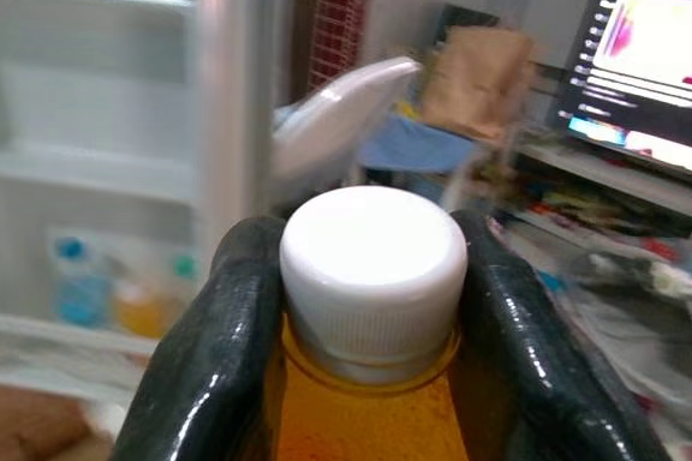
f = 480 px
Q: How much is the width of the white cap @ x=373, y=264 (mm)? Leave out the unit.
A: 26
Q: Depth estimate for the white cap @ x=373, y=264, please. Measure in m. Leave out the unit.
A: 0.068
